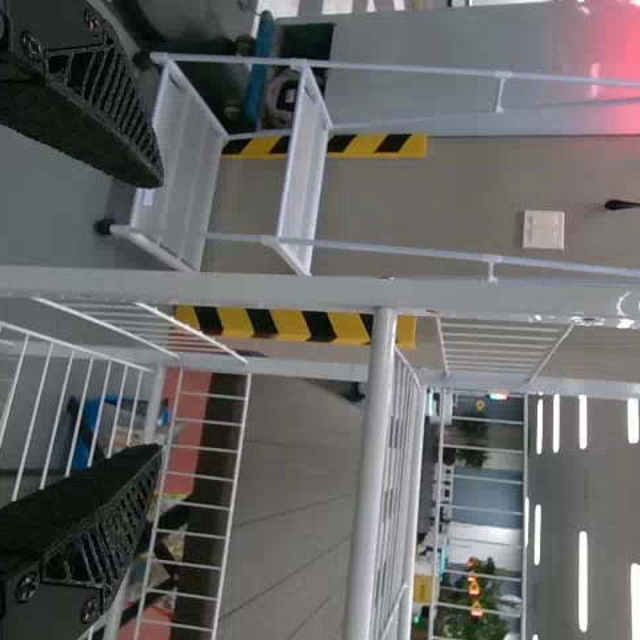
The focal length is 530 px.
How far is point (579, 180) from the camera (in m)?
1.599
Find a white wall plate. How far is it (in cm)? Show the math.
Pixel: (542, 230)
Opposite edges: (520, 230), (564, 230)
Apparent span = 564 - 520 = 44 px
Real span ~ 12.8 cm
Depth = focal length * real span / apparent span = 530 * 12.8 / 44 = 154.2 cm
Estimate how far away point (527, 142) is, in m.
1.675
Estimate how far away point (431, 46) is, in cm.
187.7
